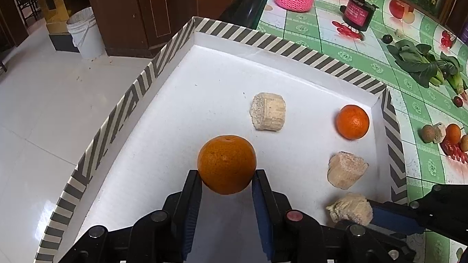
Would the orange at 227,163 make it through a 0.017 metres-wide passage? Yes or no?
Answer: no
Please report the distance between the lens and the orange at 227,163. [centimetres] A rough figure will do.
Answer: Estimated at 11 centimetres.
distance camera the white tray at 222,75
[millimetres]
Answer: The camera is 201 millimetres from the white tray at 222,75.
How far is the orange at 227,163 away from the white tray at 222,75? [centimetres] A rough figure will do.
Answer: Roughly 12 centimetres.
